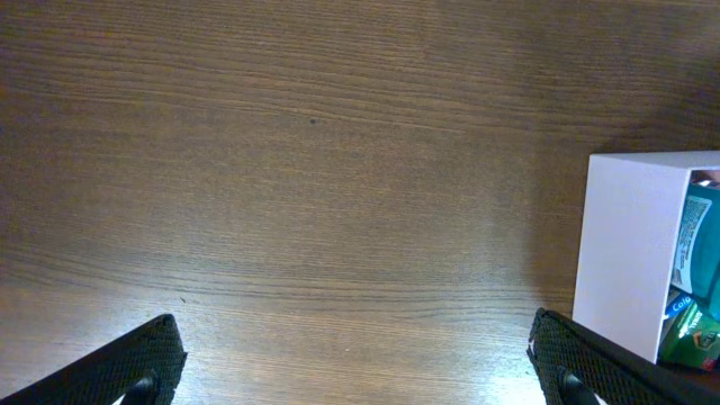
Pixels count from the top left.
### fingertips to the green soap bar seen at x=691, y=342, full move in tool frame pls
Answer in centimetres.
right by 27.3, down by 16.3 and forward by 14.8

